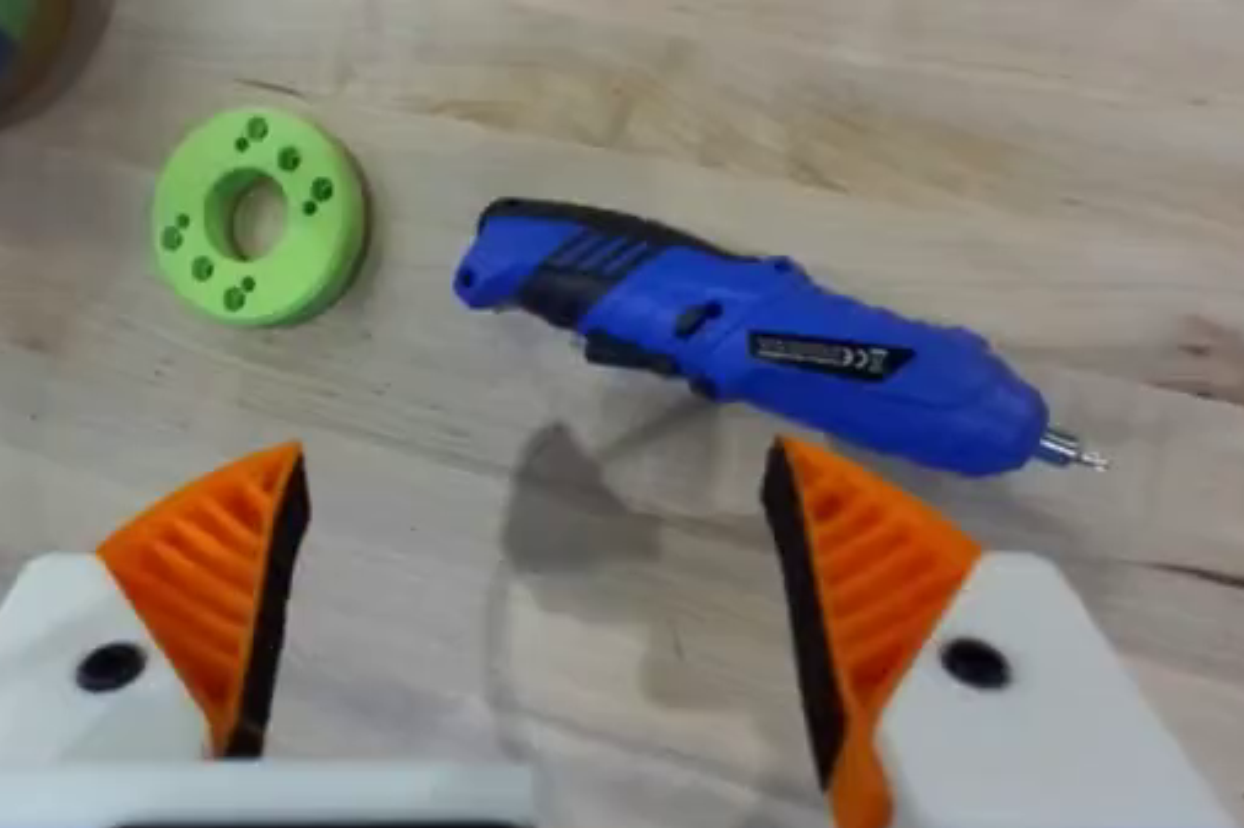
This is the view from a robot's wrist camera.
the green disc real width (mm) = 89
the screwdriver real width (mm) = 45
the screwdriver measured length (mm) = 189
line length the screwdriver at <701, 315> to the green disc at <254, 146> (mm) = 194
